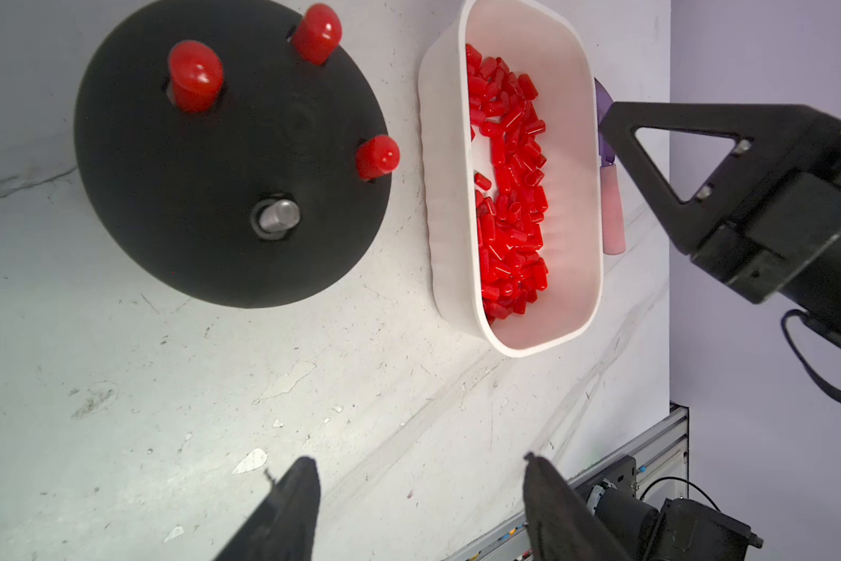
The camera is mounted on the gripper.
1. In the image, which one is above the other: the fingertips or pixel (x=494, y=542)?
The fingertips.
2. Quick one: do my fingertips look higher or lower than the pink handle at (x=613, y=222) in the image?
Lower.
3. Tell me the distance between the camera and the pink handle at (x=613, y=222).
435 mm.
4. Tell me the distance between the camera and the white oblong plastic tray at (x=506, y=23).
285 mm.
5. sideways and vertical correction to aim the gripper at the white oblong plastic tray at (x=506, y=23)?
Right 62 mm and up 123 mm.
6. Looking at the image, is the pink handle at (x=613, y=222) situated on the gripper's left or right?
Right.
